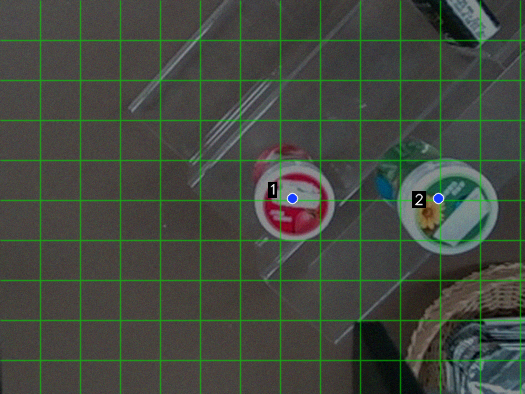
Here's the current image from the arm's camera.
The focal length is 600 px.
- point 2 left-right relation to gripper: right
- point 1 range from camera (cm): 41.4
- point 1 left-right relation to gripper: right
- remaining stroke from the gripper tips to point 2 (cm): 19.3
